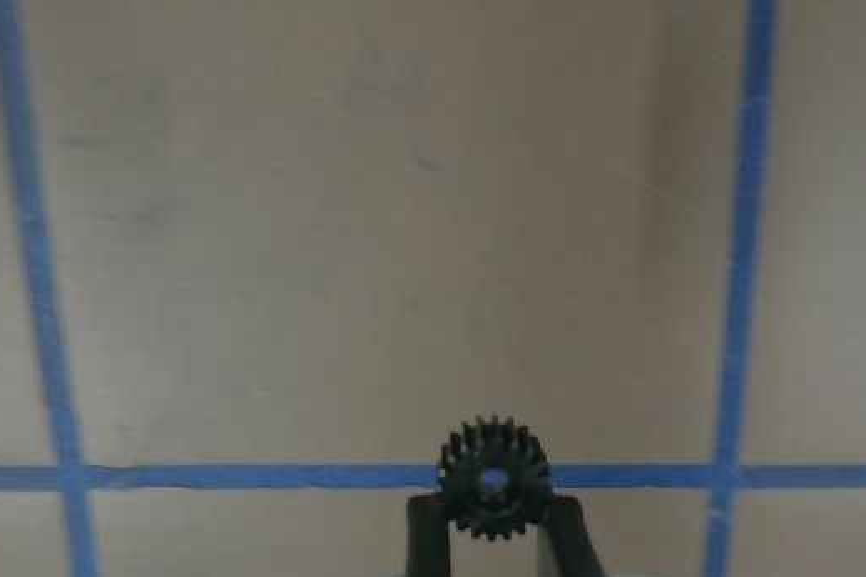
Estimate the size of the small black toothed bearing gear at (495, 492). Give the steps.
True size: about 2.1 cm
Edges: (487, 422), (501, 533)
Size in the image = sqrt((501 - 487)^2 + (533 - 422)^2) = 112 px
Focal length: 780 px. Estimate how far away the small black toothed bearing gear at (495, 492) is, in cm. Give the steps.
Distance = focal length * true size / size in the image = 780 * 2.1 / 112 = 14.6 cm
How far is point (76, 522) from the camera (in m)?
0.29
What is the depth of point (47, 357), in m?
0.27
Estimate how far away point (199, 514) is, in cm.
28.6
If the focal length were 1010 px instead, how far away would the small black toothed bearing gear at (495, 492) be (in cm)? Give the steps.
Distance = focal length * true size / size in the image = 1010 * 2.1 / 112 = 18.9 cm
